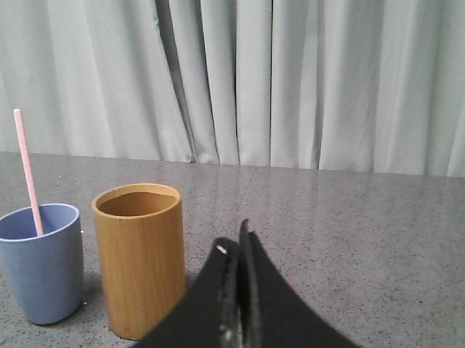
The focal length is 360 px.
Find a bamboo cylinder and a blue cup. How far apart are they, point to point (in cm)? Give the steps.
Bamboo cylinder: pixel (138, 217), depth ≈ 31.5 cm
Blue cup: pixel (42, 267), depth ≈ 33.6 cm
Gap in the image plane ≈ 10.6 cm
Depth gap = 33.6 - 31.5 = 2.1 cm
Distance = √(gap in the image plane² + depth gap²) = √(10.6² + 2.1²) = 10.8 cm
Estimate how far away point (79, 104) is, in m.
0.879
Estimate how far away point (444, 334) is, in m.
0.345
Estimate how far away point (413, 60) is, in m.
0.683
